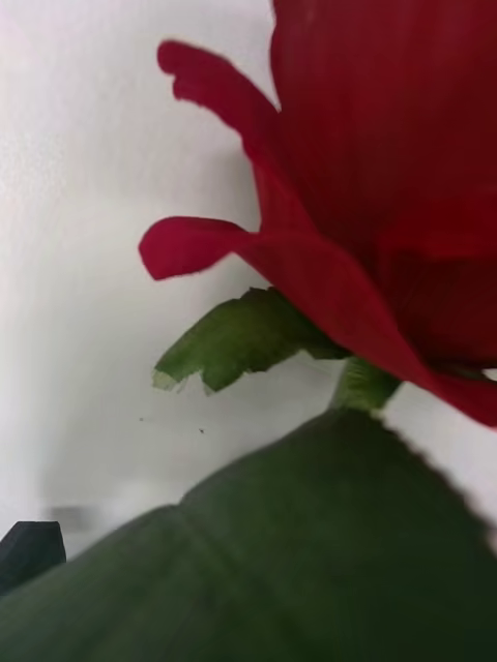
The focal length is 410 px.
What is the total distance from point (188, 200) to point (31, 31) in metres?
0.043

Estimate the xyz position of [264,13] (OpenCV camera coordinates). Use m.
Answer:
(0.004, -0.065, 0.082)

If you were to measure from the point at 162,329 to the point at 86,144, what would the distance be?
4.3 centimetres

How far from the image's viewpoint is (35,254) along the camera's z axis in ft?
0.292

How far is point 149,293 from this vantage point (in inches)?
3.73

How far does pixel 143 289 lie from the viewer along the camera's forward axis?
0.094 meters

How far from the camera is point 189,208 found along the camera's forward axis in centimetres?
9.0

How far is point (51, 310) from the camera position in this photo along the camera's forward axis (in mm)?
93

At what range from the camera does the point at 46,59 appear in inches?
3.11

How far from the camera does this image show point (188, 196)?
3.54 inches

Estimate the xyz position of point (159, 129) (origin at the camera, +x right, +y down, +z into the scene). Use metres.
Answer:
(-0.018, -0.043, 0.085)

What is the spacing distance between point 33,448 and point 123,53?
9.3 cm

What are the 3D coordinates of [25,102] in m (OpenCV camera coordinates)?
(-0.044, -0.046, 0.080)

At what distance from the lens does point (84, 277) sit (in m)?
0.092

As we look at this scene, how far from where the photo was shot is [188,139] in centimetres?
8.7

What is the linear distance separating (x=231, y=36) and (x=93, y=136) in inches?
1.37

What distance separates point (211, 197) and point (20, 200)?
0.133ft
